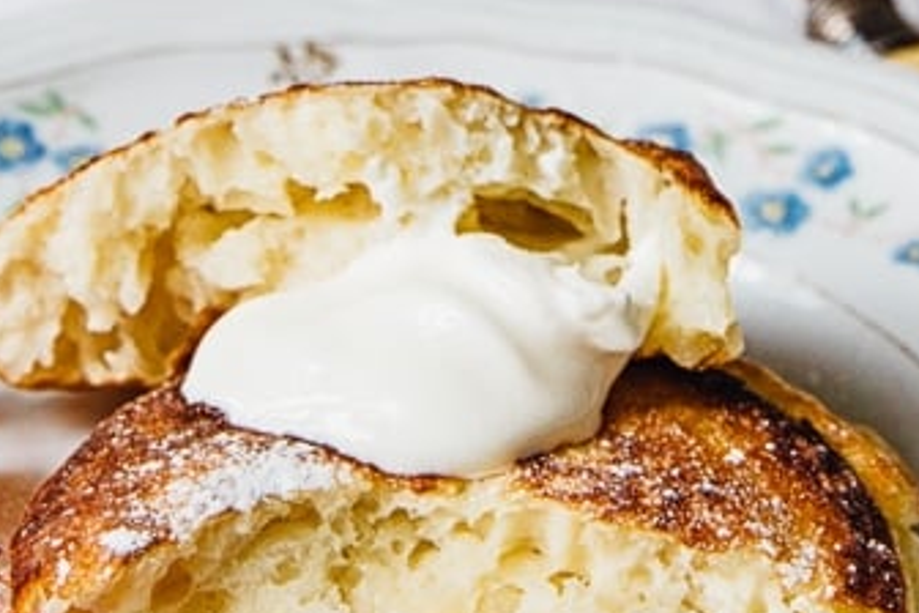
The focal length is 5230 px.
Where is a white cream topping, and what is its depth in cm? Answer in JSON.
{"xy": [425, 354], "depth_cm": 53.1}
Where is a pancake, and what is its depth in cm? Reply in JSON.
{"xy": [518, 597], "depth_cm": 52.6}
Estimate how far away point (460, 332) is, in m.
0.532
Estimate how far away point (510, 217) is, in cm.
55.5
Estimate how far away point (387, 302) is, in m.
0.539
